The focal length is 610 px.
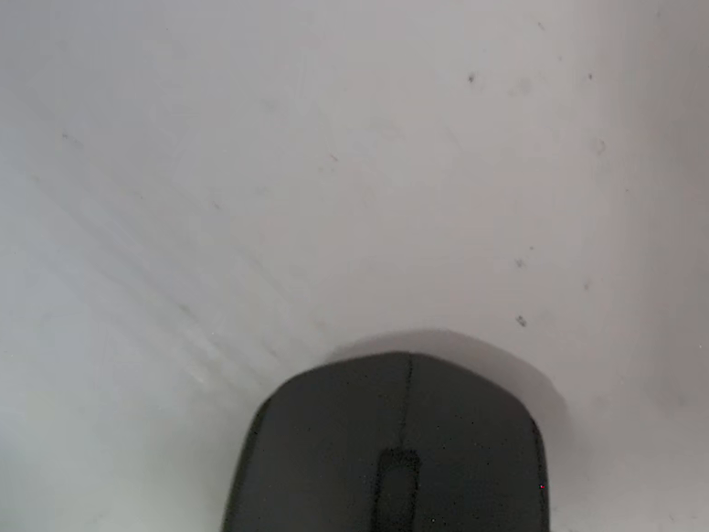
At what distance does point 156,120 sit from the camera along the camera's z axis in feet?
0.430

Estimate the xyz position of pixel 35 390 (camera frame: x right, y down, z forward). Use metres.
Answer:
(-0.056, 0.023, 0.135)

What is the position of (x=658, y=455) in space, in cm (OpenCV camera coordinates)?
(6.4, 3.8, 11.7)

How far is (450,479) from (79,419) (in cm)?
7.2

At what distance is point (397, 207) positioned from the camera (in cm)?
12.5

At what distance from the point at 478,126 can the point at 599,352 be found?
0.161 ft

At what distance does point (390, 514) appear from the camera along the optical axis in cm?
10.3

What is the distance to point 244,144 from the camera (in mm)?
129

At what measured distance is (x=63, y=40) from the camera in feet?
0.436

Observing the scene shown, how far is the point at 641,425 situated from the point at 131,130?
0.365 ft

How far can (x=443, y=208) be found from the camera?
12.4 centimetres

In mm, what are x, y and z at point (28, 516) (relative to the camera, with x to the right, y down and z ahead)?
(-58, 45, 136)

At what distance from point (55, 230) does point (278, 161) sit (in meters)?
0.041

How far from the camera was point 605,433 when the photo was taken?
0.391ft

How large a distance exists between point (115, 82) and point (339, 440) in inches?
2.84

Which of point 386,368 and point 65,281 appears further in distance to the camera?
point 65,281

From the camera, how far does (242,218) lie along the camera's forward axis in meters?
0.129

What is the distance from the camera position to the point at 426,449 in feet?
0.346
